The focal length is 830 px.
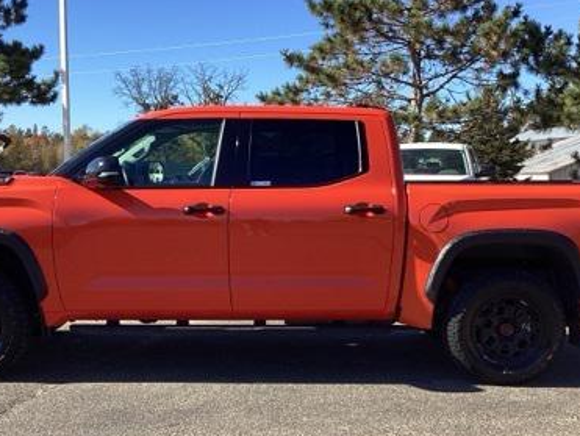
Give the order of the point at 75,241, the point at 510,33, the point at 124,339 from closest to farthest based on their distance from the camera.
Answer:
the point at 75,241 < the point at 124,339 < the point at 510,33

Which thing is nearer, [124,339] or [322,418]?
[322,418]

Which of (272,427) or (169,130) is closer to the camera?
(272,427)

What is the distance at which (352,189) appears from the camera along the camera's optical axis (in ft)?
18.9

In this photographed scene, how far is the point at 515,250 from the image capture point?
19.1 feet

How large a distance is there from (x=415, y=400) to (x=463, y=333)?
63 cm

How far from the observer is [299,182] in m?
5.81

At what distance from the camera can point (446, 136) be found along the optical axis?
2102 centimetres

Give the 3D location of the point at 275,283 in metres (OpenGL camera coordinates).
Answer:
(-0.10, -0.45, -5.74)

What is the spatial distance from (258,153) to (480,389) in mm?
2261

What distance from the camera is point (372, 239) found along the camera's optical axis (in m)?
5.69

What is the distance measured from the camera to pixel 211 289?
5.73 meters

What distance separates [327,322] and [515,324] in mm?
1317

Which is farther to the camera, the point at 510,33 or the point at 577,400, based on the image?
the point at 510,33

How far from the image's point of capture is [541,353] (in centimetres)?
580

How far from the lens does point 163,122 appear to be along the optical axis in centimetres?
587

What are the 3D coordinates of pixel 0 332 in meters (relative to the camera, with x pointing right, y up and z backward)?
(-2.03, -0.80, -5.79)

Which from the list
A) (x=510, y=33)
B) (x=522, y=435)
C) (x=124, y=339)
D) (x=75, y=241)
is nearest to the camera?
(x=522, y=435)

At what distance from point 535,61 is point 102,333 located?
44.5 ft

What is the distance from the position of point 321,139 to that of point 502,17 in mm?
15293

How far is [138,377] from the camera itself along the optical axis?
6.06m

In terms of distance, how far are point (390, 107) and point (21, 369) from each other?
1746 centimetres

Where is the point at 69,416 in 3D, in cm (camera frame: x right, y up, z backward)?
(-136, -123, -508)
